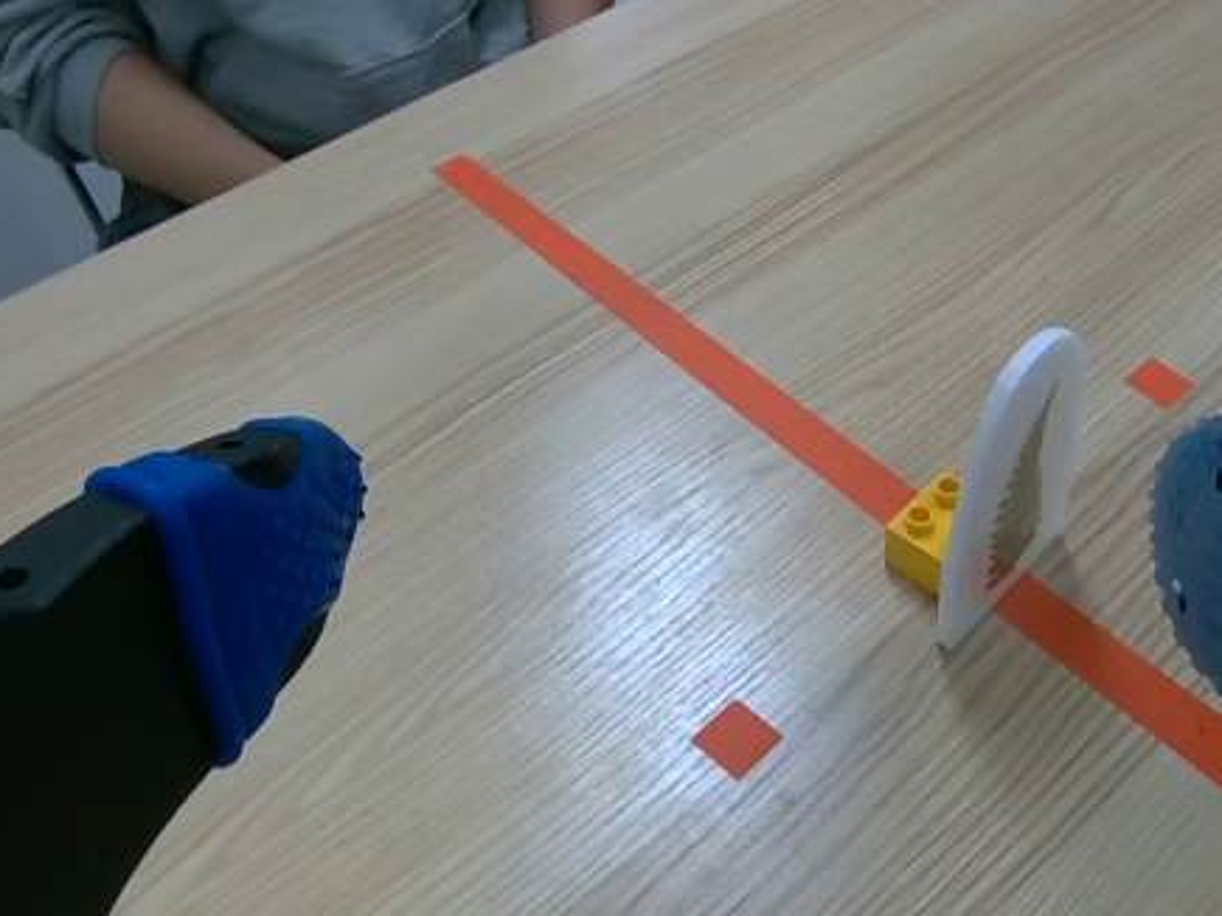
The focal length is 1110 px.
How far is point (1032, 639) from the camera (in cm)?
33.7
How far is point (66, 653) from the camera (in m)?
0.076
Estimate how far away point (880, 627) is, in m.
0.343
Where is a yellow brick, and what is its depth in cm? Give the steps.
Position in the image: (922, 535)
Edges: (906, 579), (928, 486)
Size in the image = sqrt((928 - 906)**2 + (579 - 486)**2) = 96 px
Actual size ~ 3.0 cm
Distance = focal length * actual size / size in the image = 1110 * 3.0 / 96 = 34.7 cm
